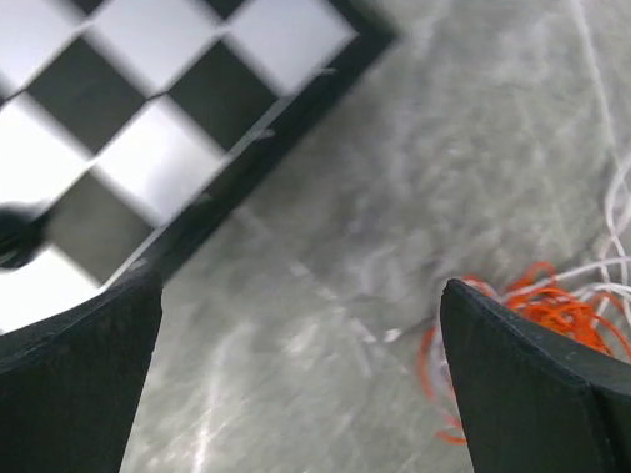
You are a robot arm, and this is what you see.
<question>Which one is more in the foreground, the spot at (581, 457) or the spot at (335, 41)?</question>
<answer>the spot at (581, 457)</answer>
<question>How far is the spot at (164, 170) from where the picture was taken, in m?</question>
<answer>around 0.190 m</answer>
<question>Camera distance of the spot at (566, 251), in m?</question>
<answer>around 0.243 m</answer>
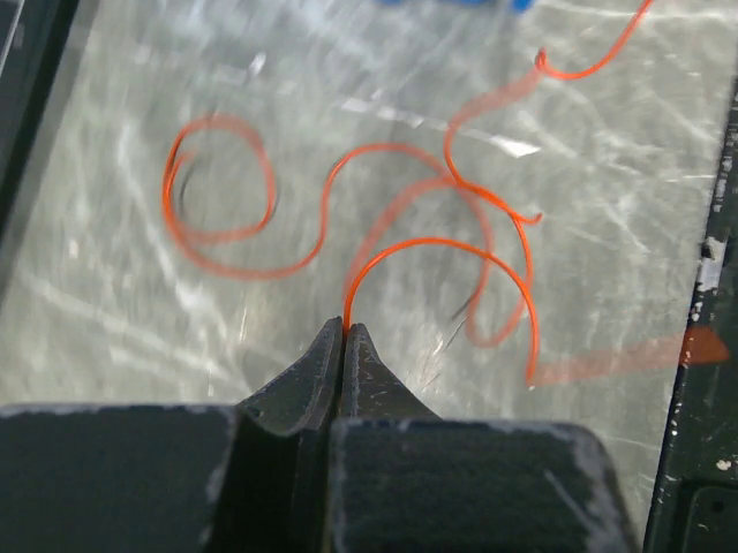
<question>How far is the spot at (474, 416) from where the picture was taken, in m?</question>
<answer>around 0.235 m</answer>
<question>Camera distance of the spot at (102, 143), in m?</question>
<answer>around 0.217 m</answer>
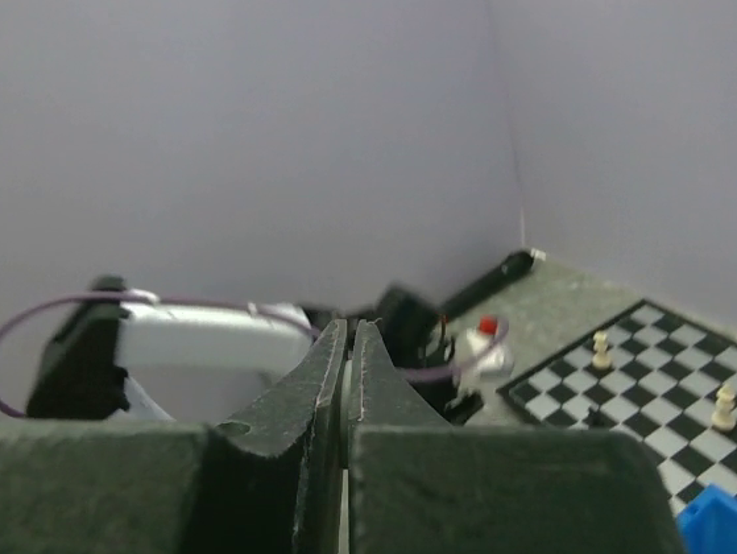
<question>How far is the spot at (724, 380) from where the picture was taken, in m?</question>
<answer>around 0.691 m</answer>
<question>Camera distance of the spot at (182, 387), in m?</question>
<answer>around 0.854 m</answer>
